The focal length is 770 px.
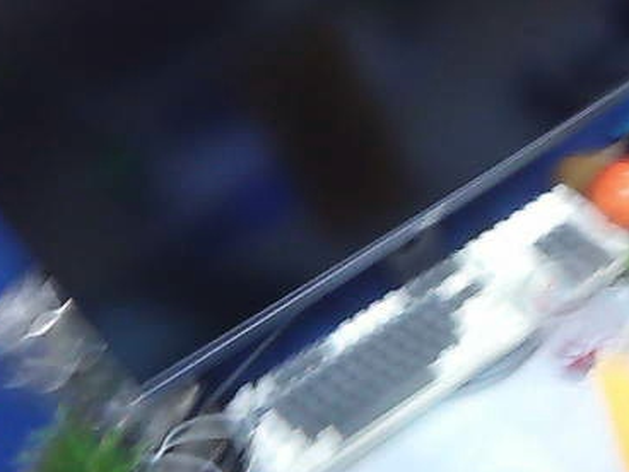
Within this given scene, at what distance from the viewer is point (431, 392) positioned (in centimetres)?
75.7

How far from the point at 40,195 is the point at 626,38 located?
546 mm

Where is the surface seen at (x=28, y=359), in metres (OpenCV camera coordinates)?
(-0.250, 0.108, 0.714)

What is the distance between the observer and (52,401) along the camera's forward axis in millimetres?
738

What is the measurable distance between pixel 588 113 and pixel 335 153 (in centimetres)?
26.9

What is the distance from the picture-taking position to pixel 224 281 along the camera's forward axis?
67.9cm

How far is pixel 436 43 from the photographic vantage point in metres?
0.656

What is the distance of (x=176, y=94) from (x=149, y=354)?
0.750 feet

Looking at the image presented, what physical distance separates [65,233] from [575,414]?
0.466m

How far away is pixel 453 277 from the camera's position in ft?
2.740

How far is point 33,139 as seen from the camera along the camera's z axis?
0.576m

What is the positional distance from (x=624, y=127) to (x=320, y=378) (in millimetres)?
486

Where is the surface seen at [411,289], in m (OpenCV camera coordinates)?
(0.106, 0.059, 0.846)

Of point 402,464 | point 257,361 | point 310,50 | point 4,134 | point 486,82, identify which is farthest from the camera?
point 257,361

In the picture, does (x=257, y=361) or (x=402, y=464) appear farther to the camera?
(x=257, y=361)

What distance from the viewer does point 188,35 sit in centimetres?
58.2

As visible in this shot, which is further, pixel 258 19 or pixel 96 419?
pixel 96 419

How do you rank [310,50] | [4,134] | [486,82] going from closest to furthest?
[4,134] → [310,50] → [486,82]

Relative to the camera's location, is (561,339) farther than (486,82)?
Yes

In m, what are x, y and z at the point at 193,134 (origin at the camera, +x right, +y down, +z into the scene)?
(-0.094, -0.080, 0.615)

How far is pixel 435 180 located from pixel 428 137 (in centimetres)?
4.4

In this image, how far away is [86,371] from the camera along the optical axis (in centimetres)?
72.5

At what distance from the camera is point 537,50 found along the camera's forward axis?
0.694 m
